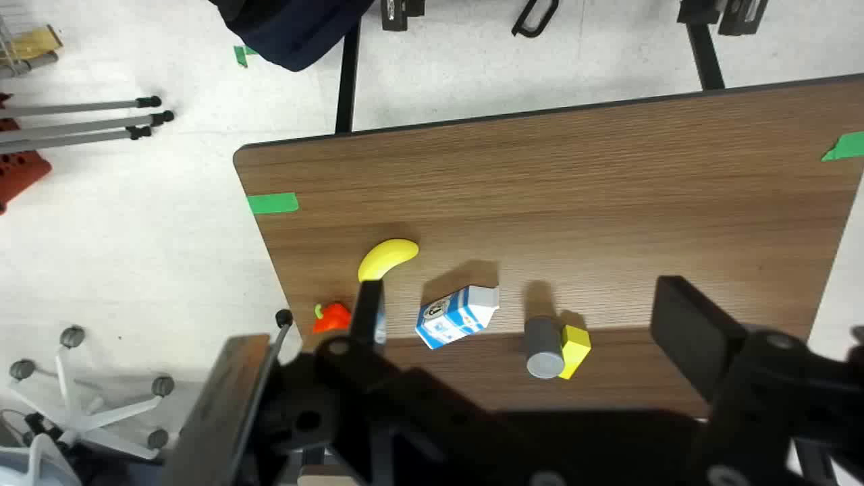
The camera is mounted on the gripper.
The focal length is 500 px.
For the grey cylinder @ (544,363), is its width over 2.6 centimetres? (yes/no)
Yes
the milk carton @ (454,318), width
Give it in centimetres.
Close to 5.4 centimetres.
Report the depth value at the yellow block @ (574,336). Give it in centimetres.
60.1 centimetres.
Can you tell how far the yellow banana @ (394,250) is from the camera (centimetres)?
It's 56.5 centimetres away.
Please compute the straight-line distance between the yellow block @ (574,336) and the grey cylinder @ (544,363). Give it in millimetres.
My estimate is 61 millimetres.
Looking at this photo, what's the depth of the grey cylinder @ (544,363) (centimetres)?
56.7 centimetres or so.
